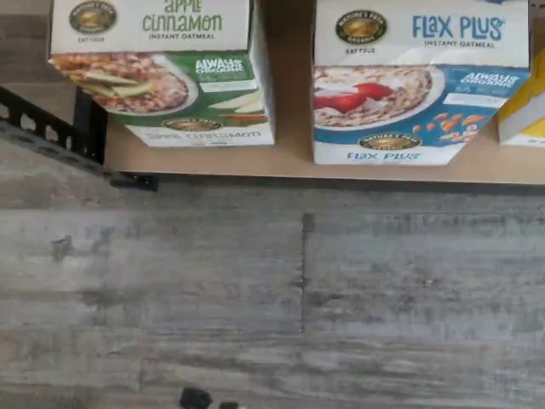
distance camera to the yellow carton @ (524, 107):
43 cm
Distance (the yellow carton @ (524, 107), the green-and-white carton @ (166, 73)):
29 cm
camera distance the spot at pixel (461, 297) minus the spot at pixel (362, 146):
13 cm
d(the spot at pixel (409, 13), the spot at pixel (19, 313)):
53 cm
